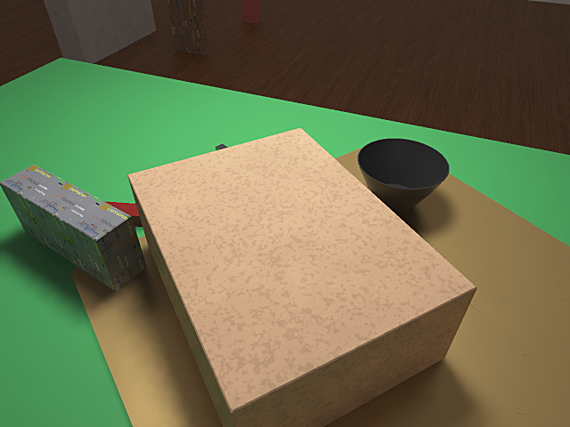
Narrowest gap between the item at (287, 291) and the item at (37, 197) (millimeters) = 8
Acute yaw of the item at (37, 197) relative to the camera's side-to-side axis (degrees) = 33
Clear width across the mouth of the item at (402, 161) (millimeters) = 90
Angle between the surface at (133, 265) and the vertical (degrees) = 0
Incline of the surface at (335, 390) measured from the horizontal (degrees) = 90
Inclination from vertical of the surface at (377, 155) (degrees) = 25
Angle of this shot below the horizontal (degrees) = 41
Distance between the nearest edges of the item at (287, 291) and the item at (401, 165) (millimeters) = 43
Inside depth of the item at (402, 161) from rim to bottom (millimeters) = 46
